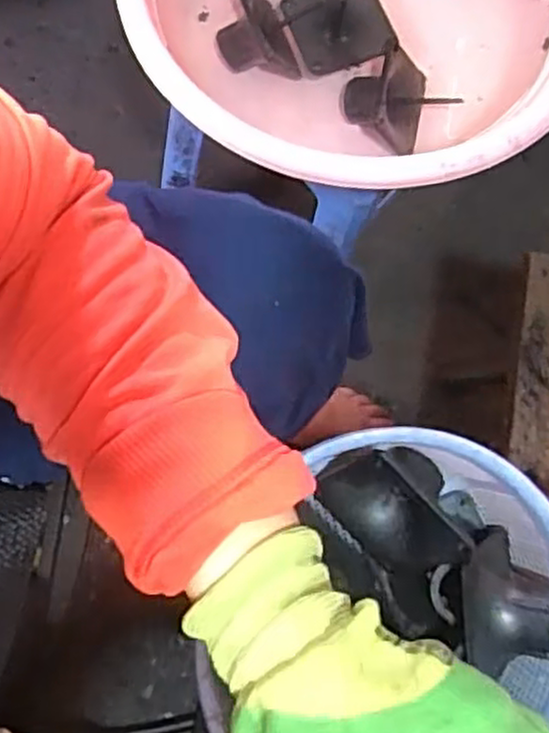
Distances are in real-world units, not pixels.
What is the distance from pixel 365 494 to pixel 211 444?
1.029 ft

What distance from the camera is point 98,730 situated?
3.356ft

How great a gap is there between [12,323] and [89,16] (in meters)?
1.061

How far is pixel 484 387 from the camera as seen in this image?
1.222 m

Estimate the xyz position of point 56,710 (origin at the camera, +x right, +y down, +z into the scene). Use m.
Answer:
(-0.301, 0.459, 1.031)

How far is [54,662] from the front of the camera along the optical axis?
1.051 metres

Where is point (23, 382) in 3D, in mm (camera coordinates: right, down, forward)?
(-106, 6, 300)

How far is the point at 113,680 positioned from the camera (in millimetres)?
1048

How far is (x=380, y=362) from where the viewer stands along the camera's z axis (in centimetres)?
126.7

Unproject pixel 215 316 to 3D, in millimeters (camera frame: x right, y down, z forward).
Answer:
(-27, -23, 313)

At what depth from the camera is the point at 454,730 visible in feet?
0.737

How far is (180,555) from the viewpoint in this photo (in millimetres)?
255

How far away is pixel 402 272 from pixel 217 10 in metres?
0.603

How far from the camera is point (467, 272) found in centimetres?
119.0

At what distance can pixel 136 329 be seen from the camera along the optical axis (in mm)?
282
